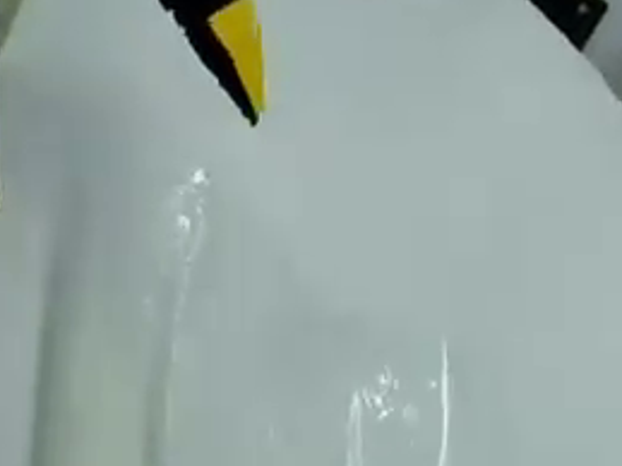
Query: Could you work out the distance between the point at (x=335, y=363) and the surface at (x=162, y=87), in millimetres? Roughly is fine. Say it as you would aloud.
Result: Two hundred three millimetres.
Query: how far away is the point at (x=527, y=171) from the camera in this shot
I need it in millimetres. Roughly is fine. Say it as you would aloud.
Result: Four hundred eighty millimetres.
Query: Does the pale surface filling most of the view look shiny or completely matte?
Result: Shiny in places
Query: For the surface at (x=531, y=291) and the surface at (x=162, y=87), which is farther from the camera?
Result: The surface at (x=531, y=291).
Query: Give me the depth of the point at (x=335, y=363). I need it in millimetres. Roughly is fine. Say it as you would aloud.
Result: Two hundred forty-two millimetres.
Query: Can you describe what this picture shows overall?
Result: A smooth, pale grey-white surface fills nearly the whole view, with bright glints and streaks of reflected light on its lower half. A pointed black and yellow tip reaches in from the top, and a bit of something dark shows in the top right corner.
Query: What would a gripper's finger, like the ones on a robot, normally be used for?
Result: It is used for grasping and holding objects.
